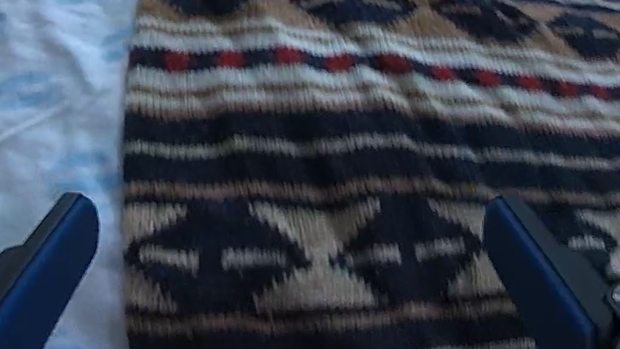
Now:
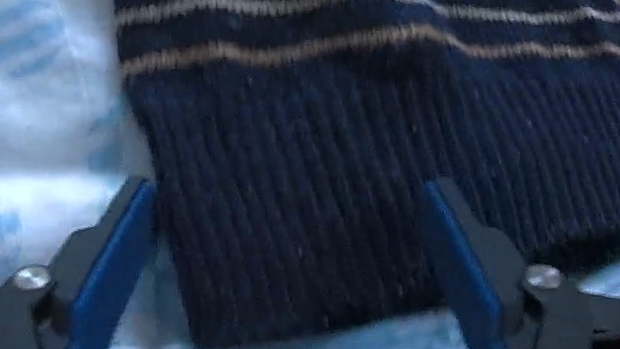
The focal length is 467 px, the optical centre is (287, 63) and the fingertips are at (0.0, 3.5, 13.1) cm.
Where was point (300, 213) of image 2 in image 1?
out of view
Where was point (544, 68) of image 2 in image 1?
out of view
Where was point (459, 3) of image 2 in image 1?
[480, 342]
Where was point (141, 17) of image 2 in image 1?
out of view
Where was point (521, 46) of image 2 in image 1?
out of view
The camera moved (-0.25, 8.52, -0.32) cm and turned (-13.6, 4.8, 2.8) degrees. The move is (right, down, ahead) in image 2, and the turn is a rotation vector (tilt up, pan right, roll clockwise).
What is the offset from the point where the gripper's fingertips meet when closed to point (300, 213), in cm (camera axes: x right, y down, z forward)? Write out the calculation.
Match in image 1: out of view, so can't triangulate
Depth by eye ≈ 11.2 cm
Right of the camera = (x - centre x) × depth / focal length = (300 - 287) × 11.2 / 467 = 0.3 cm
Down from the camera = (y - centre y) × depth / focal length = (213 - 63) × 11.2 / 467 = 3.6 cm
Offset = (right, down, depth) - fingertips = (0.3, 3.6, 11.2) - (0.0, 3.5, 13.1) = (0.3, 0.1, -1.9) cm
Would the fingertips close on that exact spot? yes
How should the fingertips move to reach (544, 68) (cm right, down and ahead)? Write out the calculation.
Match in image 1: out of view, so can't triangulate
Depth by eye ≈ 14.8 cm
Right of the camera ≈ 9.1 cm
Down from the camera ≈ 0.2 cm
Offset = (right, down, depth) - fingertips = (9.1, 0.2, 14.8) - (0.0, 3.5, 13.1) = (9.1, -3.3, 1.7) cm
Would the fingertips close on that exact spot? no
